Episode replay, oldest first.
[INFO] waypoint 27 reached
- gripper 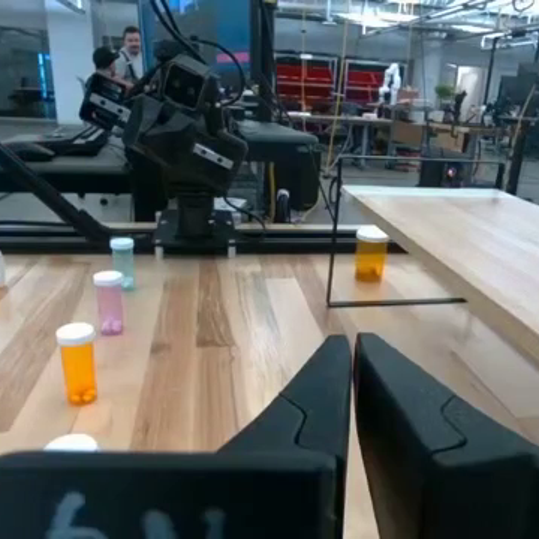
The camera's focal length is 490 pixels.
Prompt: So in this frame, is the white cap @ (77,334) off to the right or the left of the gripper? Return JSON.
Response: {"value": "left"}

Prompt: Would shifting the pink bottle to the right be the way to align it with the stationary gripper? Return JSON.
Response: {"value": true}

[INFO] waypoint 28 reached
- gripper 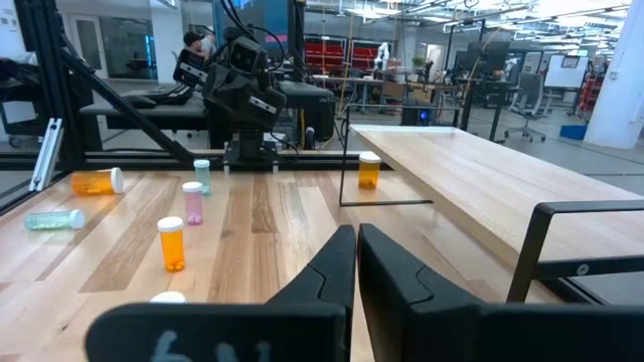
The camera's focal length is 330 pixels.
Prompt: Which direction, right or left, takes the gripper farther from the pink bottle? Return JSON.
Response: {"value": "right"}

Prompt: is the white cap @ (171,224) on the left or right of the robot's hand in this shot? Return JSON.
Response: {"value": "left"}

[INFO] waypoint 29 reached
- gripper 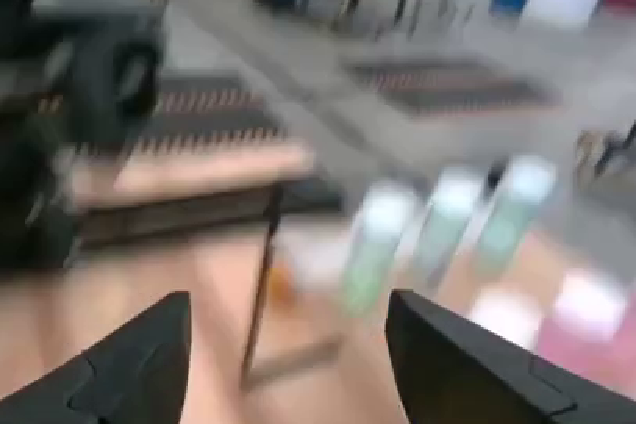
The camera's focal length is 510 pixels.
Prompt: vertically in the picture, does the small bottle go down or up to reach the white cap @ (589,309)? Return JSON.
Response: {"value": "down"}

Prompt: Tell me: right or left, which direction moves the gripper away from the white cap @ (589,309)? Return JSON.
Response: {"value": "left"}

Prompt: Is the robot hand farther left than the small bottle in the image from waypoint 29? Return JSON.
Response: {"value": true}

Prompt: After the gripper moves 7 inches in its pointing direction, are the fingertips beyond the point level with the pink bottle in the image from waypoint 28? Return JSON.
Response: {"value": false}

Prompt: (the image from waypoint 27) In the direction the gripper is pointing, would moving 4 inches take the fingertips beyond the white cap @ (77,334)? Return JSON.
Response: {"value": false}

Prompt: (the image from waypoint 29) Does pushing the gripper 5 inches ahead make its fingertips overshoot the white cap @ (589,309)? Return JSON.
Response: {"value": true}

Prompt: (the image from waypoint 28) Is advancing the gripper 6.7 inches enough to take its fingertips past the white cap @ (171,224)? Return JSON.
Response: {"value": false}

